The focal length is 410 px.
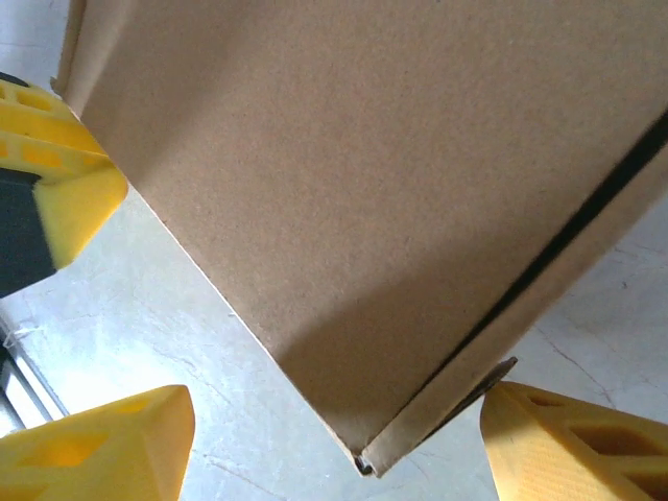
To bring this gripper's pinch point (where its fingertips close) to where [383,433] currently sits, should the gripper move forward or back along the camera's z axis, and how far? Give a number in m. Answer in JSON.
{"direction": "back", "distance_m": 0.018}

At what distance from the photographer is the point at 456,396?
0.221ft

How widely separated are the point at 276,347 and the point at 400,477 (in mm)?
77

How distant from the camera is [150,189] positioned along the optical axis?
110 mm

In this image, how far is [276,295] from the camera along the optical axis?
87mm

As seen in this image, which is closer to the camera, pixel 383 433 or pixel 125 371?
pixel 383 433

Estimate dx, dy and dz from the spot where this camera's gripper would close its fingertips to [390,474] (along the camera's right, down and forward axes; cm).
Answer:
(1.9, 3.8, 4.1)

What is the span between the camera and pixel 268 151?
87 mm

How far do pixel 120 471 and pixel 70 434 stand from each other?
0.014m

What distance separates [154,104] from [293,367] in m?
0.077

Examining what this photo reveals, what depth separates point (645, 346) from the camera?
9.7 cm

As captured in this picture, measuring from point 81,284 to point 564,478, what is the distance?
23.8cm

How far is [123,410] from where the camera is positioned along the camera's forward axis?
78 mm

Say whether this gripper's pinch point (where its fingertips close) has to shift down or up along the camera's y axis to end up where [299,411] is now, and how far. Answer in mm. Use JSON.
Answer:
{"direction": "down", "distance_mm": 24}

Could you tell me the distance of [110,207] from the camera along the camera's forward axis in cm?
14.4

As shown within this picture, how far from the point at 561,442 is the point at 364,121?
0.205 feet

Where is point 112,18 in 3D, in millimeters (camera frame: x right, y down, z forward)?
(-62, -67, 116)

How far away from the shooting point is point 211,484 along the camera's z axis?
0.178 metres

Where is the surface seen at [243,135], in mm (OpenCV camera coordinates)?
(-19, -26, 91)

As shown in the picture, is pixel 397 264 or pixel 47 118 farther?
pixel 47 118

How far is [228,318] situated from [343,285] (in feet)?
0.337

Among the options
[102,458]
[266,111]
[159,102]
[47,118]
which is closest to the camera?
[102,458]

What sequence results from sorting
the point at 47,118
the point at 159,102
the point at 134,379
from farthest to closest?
the point at 134,379 > the point at 47,118 > the point at 159,102

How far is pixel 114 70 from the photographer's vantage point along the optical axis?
0.117 m

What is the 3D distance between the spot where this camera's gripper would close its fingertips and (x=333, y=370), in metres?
0.018

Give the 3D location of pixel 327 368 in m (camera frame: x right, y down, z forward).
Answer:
(0.000, 0.023, 0.081)

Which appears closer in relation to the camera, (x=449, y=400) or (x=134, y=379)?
(x=449, y=400)
